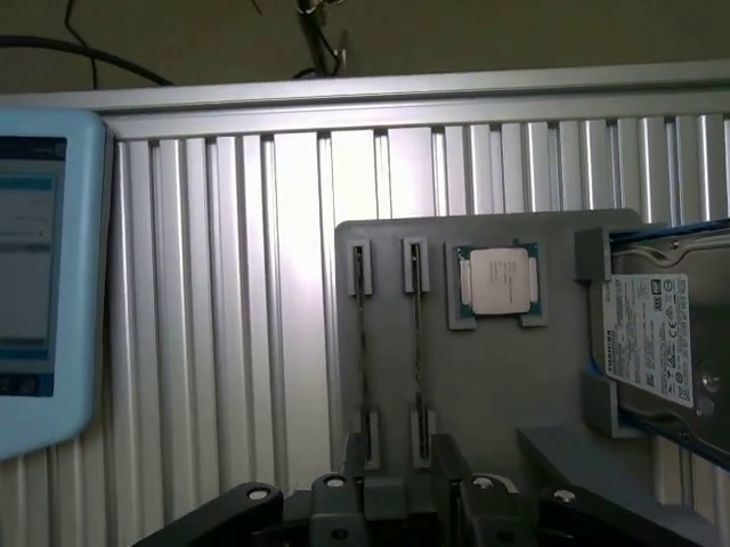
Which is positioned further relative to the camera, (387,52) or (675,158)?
(387,52)

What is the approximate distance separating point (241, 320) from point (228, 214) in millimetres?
74

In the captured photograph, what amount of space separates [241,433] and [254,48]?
1191 millimetres

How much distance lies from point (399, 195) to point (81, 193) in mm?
205

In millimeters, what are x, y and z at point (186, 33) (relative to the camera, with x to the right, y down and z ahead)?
(-491, -679, 1230)

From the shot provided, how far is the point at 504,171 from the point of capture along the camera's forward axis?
12.24 inches

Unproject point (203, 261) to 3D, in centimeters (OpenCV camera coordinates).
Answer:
(-11.2, -1.2, 31.3)

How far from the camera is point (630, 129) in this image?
309mm

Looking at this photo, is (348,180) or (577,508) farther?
(348,180)

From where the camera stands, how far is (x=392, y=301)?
302 mm

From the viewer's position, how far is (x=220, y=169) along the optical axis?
31.3cm

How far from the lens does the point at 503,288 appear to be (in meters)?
0.29

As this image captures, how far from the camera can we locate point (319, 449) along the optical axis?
1.017ft

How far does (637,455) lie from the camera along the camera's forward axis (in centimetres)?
30.0

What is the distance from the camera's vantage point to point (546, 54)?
3.829 ft

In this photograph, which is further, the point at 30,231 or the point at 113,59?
the point at 113,59

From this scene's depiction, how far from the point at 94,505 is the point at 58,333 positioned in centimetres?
13.0
